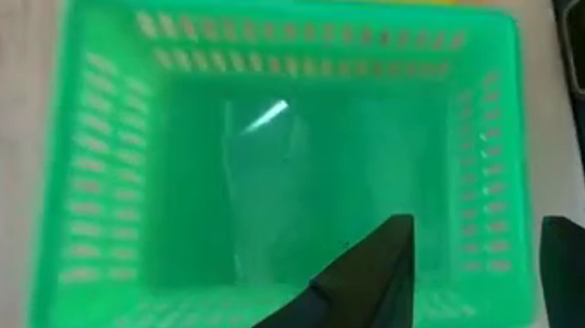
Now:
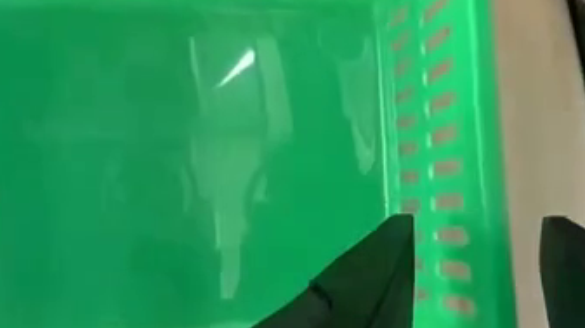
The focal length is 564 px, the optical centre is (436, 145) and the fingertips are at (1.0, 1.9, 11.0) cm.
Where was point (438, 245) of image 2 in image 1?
[488, 232]
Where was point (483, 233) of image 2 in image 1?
[518, 225]
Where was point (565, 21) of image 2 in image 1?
[566, 100]
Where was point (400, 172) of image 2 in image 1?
[463, 191]
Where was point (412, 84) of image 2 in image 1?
[473, 139]
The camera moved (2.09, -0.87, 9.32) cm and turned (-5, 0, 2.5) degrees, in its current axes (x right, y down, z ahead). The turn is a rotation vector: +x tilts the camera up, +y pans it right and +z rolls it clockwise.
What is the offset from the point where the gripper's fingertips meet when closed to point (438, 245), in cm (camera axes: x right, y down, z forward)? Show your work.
In image 1: (488, 232)
Lens distortion: small
Without the rotation = (488, 232) rotated by (5, 0, -2.5) degrees = (490, 180)
Disparity in y = 180 - 245 = -65 px
Pixels from centre = 180 - 145 = 35 px
Depth = (focal length × move down - pixels from centre × move ahead) / disparity = (564 × (-0.87) - 35 × 9.32) / (-65) = (-490.68 - 326.2) / (-65) = -816.88 / (-65) = 12.6 cm
Right of the camera = (x - centre x) × depth / focal length = (438 - 436) × 12.6 / 564 = 0.0 cm
Down from the camera = (y - centre y) × depth / focal length = (245 - 145) × 12.6 / 564 = 2.2 cm
From the fingertips = (right, down, depth) - fingertips = (0.0, 2.2, 12.6) - (1.0, 1.9, 11.0) = (-1.0, 0.3, 1.6) cm
Would closing now pinch that exact spot? maybe
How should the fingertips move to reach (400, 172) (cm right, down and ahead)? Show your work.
In image 1: (463, 191)
Lens distortion: small
Without the rotation = (463, 191) rotated by (5, 0, -2.5) degrees = (464, 140)
Disparity in x = 464 - 400 = 64 px
Pixels from centre = 464 - 436 = 28 px
Depth = (focal length × move right - pixels from centre × move ahead) / disparity = (564 × 2.09 - 28 × 9.32) / 64 = (1178.76 - 260.96) / 64 = 917.8 / 64 = 14.3 cm
Right of the camera = (x - centre x) × depth / focal length = (400 - 436) × 14.3 / 564 = -0.9 cm
Down from the camera = (y - centre y) × depth / focal length = (172 - 145) × 14.3 / 564 = 0.7 cm
From the fingertips = (right, down, depth) - fingertips = (-0.9, 0.7, 14.3) - (1.0, 1.9, 11.0) = (-1.9, -1.2, 3.3) cm
Would closing now pinch that exact spot? no
